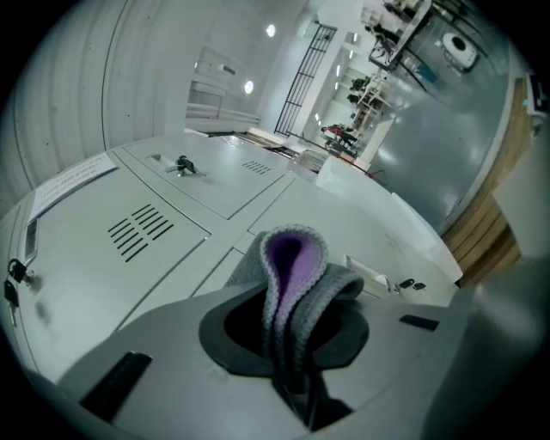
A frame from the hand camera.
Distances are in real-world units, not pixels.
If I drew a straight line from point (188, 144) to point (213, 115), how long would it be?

4569 millimeters

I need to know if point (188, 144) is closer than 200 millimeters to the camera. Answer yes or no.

No

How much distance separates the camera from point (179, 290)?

84 millimeters

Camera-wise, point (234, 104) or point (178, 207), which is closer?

Point (178, 207)

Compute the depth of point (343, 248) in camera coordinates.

202 millimeters

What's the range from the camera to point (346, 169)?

579 millimeters

